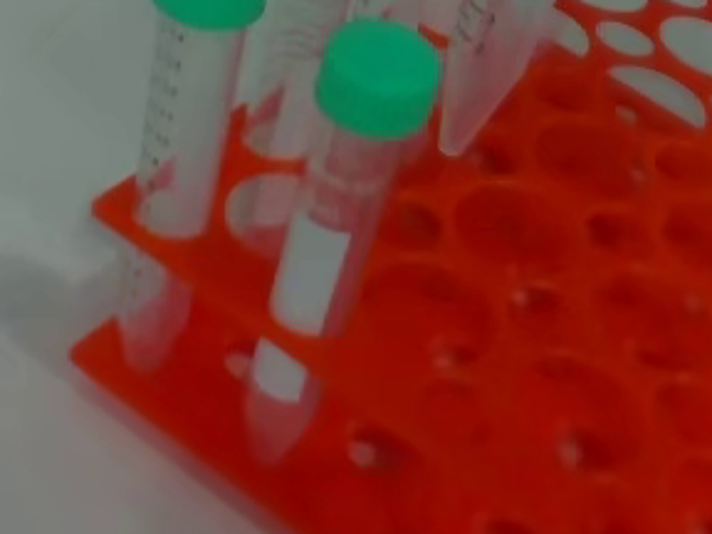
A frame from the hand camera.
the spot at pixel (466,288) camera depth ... 0.310 meters
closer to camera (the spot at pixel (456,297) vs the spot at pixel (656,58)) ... the spot at pixel (456,297)
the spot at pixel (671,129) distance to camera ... 0.374 meters
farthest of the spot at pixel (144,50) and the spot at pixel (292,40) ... the spot at pixel (144,50)
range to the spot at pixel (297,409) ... 0.306 meters
